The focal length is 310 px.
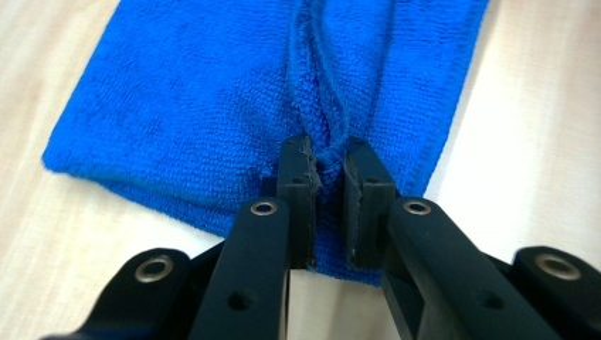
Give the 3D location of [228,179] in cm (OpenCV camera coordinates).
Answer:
(-2.3, 0.3, 10.1)

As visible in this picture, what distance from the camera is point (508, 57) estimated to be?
0.12 metres

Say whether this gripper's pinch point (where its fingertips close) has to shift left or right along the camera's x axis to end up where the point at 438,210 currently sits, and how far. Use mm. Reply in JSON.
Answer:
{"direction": "right", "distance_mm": 22}

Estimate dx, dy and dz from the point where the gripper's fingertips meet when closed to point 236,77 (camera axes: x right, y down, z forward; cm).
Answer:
(-3.5, -3.8, 0.8)

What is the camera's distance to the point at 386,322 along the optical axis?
98 millimetres

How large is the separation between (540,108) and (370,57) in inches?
2.58

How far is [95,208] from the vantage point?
0.411 feet

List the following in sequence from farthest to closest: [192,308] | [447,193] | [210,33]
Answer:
1. [210,33]
2. [447,193]
3. [192,308]

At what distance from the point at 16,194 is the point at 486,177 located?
0.19 metres

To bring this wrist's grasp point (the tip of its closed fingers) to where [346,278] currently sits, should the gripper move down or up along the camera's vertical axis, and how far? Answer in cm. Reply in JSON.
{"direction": "down", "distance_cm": 3.3}

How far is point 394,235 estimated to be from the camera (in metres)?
0.07

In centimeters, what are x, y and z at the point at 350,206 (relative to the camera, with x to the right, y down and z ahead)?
(1.4, 1.0, 8.4)

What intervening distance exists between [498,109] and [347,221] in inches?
2.97

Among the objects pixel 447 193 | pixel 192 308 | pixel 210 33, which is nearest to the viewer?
pixel 192 308

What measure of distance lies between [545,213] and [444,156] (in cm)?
3.7

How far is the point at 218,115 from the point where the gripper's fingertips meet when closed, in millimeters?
46

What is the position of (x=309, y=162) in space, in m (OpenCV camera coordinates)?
(0.003, -0.002, 0.090)

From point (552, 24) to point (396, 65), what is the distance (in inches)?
2.72

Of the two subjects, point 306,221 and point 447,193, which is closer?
point 306,221

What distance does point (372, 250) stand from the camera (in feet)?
0.27

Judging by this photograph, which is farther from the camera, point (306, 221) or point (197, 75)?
point (197, 75)

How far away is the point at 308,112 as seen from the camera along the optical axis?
0.10 m

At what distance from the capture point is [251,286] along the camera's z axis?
2.05 inches

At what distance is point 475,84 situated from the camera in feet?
0.38

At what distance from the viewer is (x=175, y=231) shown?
0.376 feet

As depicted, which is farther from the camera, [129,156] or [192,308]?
[129,156]

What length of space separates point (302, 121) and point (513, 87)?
0.08 m
